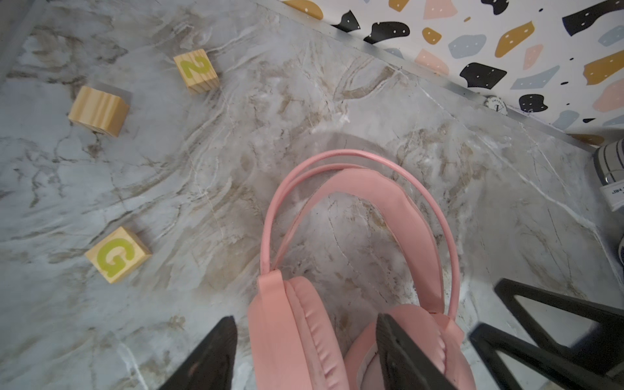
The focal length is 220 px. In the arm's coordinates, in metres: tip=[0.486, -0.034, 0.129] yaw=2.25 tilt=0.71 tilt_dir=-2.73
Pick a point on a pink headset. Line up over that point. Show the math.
Pink headset: pixel (295, 350)
Going straight down, the gripper lands at: (290, 309)
Gap right in the picture ≈ 0.002 m
Gap up in the picture ≈ -0.017 m
Picture right, in the arm's axes = (cos(yaw), sin(yaw)) = (cos(2.25), sin(2.25)) = (-0.628, 0.778)
Picture up, in the arm's axes = (-sin(yaw), cos(yaw)) = (-0.778, -0.628)
Move = gap right · picture right + gap up · picture up = 0.002 · (-0.628, 0.778) + (-0.017) · (-0.778, -0.628) = (0.012, 0.012) m
Target = tip + move = (0.486, -0.034) + (0.012, 0.012) = (0.498, -0.022) m
Distance to move = √(0.012² + 0.012²) = 0.017 m
Lined up before moving (within 0.02 m)? 0.017 < 0.02, so yes
